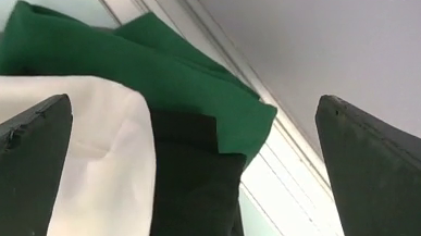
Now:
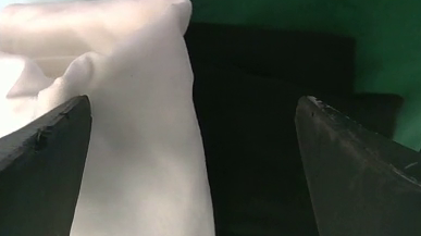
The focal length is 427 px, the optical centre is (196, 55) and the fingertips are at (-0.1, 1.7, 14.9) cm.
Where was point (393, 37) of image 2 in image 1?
[227, 117]
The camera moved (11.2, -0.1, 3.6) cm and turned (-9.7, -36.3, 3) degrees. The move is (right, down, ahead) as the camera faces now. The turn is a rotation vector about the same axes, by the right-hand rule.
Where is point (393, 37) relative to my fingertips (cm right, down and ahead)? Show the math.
Match in image 1: (227, 117)
Lens distortion: small
With the camera's turn undone = (227, 117) rotated by (9.7, 36.3, -3) degrees = (561, 38)
Disparity in x = 561 - 393 = 168 px
Pixels from centre = 561 - 196 = 365 px
Depth = (focal length × move right - pixels from centre × move ahead) / disparity = (427 × 11.2 - 365 × 3.6) / 168 = (4782.4 - 1314) / 168 = 3468.4 / 168 = 20.6 cm
Right of the camera = (x - centre x) × depth / focal length = (393 - 196) × 20.6 / 427 = 9.5 cm
Down from the camera = (y - centre y) × depth / focal length = (37 - 55) × 20.6 / 427 = -0.9 cm
From the fingertips = (right, down, depth) - fingertips = (9.5, -0.9, 20.6) - (-0.1, 1.7, 14.9) = (9.6, -2.6, 5.7) cm
Would the fingertips close on that exact spot? no
